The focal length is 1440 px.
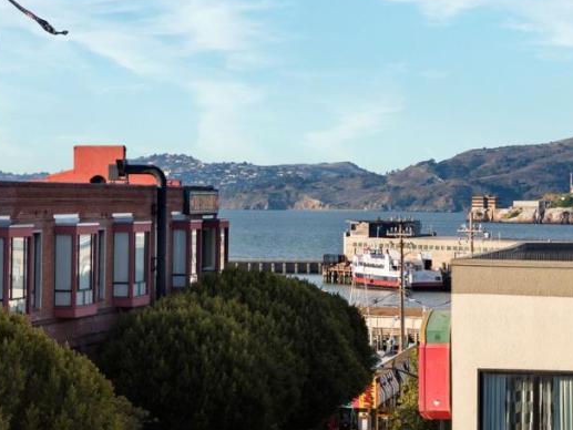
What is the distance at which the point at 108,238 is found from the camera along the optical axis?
6840 centimetres

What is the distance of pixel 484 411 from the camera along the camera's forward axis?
2196 cm

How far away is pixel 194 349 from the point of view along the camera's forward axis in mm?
64004

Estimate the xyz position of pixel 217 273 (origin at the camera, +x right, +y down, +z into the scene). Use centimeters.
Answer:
(-366, 309, 7624)

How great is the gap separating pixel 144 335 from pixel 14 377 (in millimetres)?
20907

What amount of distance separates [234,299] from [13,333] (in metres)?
25.6

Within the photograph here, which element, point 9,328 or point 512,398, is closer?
point 512,398

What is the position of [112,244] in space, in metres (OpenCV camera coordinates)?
(-8.37, 1.41, 68.84)

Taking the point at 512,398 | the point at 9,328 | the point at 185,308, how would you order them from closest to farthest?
the point at 512,398 → the point at 9,328 → the point at 185,308

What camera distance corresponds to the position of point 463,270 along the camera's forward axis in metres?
22.1

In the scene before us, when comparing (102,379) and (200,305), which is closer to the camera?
(102,379)

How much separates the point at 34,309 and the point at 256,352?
1063 centimetres

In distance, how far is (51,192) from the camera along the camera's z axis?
62946mm

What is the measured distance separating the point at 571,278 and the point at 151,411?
1722 inches

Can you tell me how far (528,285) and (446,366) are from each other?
3505 millimetres

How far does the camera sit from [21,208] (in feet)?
198

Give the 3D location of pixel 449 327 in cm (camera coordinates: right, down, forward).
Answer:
(284, 197, 2529)

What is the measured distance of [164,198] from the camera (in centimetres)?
7488

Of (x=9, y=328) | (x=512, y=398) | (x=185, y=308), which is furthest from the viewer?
(x=185, y=308)

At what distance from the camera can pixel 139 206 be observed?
71936mm

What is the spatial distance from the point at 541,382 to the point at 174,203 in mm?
55880

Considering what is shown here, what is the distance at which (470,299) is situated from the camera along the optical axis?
72.6 feet

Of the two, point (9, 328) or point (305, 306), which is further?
point (305, 306)
